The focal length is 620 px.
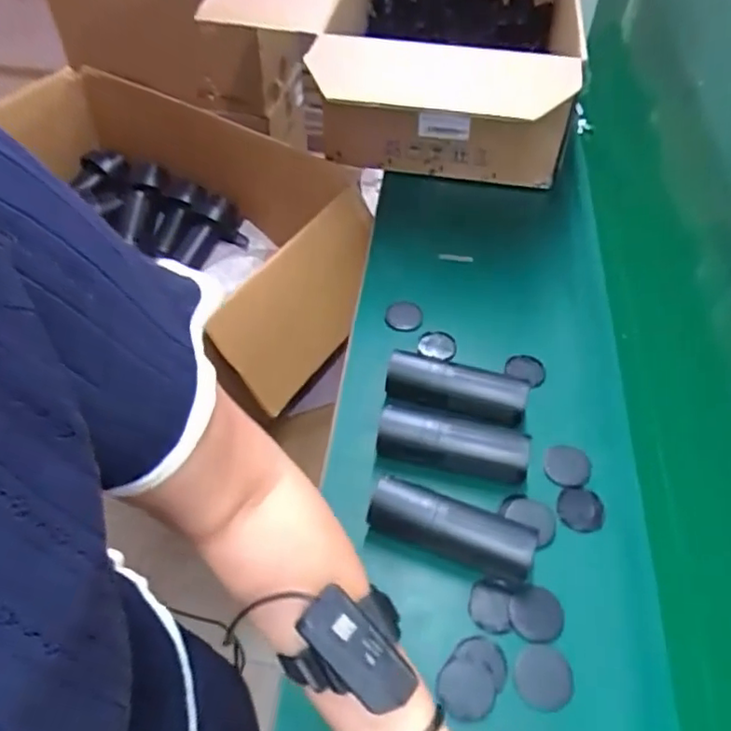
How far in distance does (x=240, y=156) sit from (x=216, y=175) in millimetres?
96

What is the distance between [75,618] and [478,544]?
17.45 inches

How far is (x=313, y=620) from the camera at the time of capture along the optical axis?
13.46 inches

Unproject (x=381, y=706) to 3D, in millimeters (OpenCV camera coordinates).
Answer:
(9, 188, 341)

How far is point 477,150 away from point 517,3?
21.41 inches

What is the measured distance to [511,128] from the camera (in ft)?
3.101

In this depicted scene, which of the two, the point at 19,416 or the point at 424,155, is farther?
the point at 424,155

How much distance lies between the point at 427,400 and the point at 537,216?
1.738 feet

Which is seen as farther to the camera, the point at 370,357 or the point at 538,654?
the point at 370,357

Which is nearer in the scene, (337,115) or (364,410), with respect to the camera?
(337,115)

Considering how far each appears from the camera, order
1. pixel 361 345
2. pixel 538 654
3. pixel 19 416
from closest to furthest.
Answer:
pixel 19 416 → pixel 538 654 → pixel 361 345

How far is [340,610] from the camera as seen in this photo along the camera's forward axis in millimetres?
347

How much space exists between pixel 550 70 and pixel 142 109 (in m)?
0.770

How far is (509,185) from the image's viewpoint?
1.045 m

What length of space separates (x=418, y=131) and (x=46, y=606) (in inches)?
36.75

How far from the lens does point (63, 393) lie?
0.202 metres

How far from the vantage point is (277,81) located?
1951 mm

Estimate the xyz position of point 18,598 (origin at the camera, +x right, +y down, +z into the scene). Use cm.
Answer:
(-11.0, 7.4, 19.6)

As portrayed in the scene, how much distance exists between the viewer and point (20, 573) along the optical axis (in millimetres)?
195

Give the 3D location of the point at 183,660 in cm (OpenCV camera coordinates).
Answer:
(-14.0, 22.7, 47.6)

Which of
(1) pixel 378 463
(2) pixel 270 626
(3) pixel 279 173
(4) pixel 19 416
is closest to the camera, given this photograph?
(4) pixel 19 416

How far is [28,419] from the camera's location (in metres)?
0.195

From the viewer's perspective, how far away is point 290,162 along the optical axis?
3.545ft
